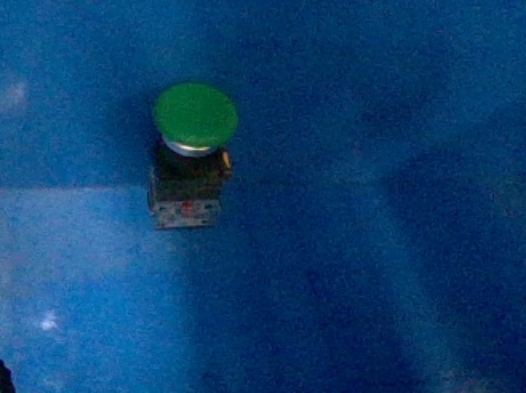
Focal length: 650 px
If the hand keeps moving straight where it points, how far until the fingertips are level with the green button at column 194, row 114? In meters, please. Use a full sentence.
The approach-axis offset between the TCP and the green button at column 194, row 114 is 0.198 m.
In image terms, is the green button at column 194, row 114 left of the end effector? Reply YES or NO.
YES
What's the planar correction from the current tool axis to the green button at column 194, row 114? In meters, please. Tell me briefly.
You'd move 0.025 m left and 0.031 m down.
